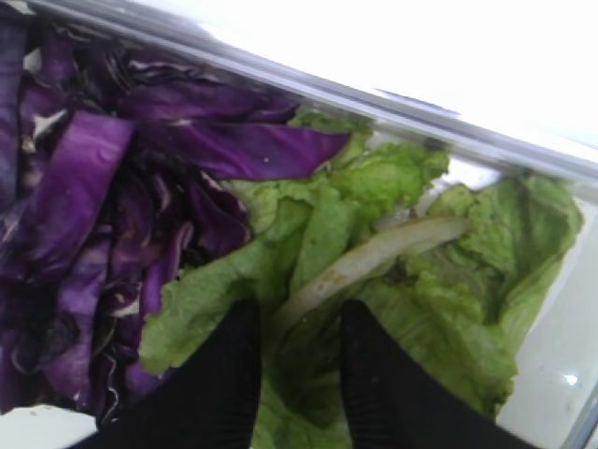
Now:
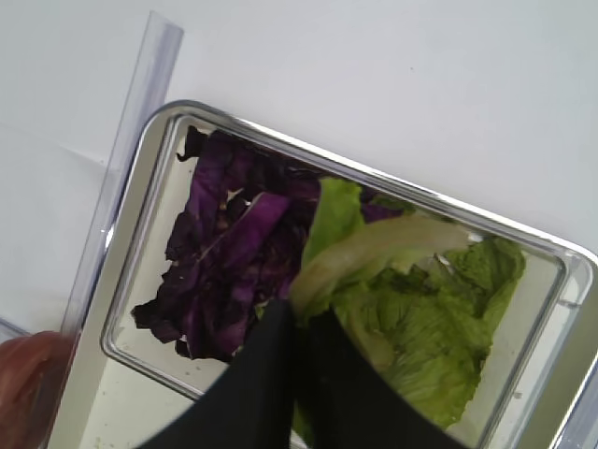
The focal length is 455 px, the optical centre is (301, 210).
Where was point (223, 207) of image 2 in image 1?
[29, 147]
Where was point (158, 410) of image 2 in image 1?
out of view
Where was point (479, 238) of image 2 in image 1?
[492, 177]
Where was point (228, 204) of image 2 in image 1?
[38, 141]
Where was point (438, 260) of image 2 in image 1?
[415, 219]
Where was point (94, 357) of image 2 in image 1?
out of view
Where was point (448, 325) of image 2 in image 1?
[438, 339]
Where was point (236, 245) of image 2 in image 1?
[51, 216]
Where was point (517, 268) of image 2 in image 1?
[570, 235]
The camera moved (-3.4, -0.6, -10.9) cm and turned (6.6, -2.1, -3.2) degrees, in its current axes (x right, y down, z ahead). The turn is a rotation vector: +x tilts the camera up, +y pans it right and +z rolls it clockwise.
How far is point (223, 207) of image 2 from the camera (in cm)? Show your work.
Same point in image 1: (29, 147)
Lens distortion: small
With the camera's turn undone = (29, 147) rotated by (-6.6, 2.1, 3.2) degrees = (56, 186)
Parallax in x = 56 - 223 = -167 px
Pixels from centre = 56 - 301 = -245 px
Depth = (focal length × move right - pixels from centre × move ahead) / parallax = (455 × (-3.4) - (-245) × (-10.9)) / (-167) = (-1547 - 2670.5) / (-167) = -4217.5 / (-167) = 25.3 cm
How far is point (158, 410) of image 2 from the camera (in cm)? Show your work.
Same point in image 1: out of view, so can't triangulate
Depth by eye ≈ 29.4 cm
